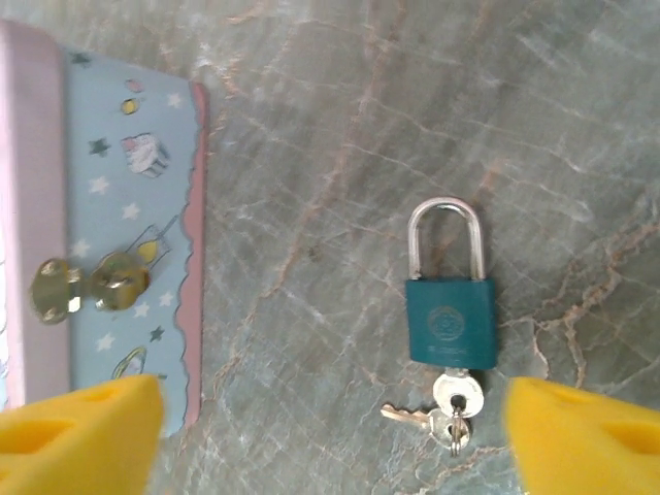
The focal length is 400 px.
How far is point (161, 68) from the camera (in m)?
0.197
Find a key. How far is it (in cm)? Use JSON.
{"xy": [452, 437], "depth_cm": 12.5}
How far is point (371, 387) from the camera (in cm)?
14.1
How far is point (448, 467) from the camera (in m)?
0.127
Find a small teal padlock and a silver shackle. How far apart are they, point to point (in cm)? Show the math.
Small teal padlock: pixel (452, 322), depth ≈ 11.3 cm
Silver shackle: pixel (457, 205), depth ≈ 11.8 cm
Gap across the image ≈ 3.3 cm
Depth gap = 11.8 − 11.3 = 0.5 cm
Distance = √(gap across the image² + depth gap²) = √(3.3² + 0.5²) = 3.3 cm
